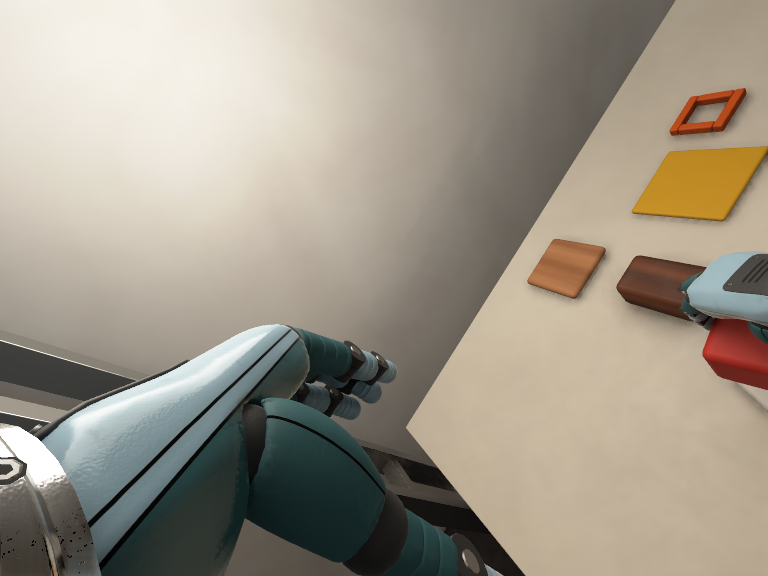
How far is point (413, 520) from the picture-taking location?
0.286 ft

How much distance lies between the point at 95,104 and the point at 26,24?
115mm

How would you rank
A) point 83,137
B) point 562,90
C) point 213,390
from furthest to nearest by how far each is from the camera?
point 562,90, point 83,137, point 213,390

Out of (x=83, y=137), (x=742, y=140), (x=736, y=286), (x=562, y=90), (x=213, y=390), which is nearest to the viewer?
(x=213, y=390)

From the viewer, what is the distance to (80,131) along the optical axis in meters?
0.551

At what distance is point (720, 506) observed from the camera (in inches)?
13.93

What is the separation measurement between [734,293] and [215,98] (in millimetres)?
748

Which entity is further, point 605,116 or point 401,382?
point 401,382

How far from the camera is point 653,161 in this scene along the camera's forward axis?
586 mm

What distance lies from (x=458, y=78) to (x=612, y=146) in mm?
380

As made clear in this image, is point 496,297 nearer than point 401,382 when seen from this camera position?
Yes

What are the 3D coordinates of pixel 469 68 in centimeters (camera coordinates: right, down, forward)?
(20.5, -52.6, 82.5)

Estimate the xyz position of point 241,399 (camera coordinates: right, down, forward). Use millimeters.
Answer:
(-31, 24, 75)

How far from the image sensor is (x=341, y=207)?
77.8 centimetres

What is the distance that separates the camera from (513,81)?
89.1 centimetres

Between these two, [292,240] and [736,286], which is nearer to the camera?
[736,286]

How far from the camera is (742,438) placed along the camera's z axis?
365 millimetres

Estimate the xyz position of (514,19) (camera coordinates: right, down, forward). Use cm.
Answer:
(31.9, -65.7, 84.3)

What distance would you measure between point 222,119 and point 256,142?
0.066 meters

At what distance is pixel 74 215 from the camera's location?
57.5 cm

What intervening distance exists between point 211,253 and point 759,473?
83.5 centimetres

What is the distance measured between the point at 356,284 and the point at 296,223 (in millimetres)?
207

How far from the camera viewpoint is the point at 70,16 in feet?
1.678
